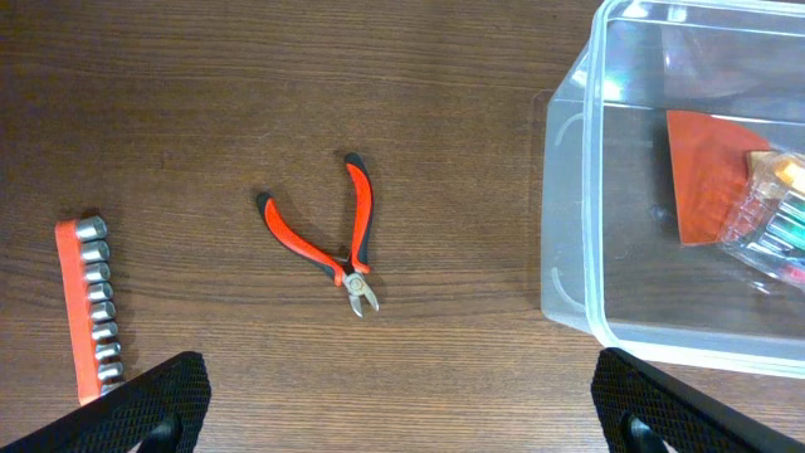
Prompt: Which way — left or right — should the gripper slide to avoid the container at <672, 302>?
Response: left

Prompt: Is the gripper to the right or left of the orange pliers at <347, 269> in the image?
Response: right

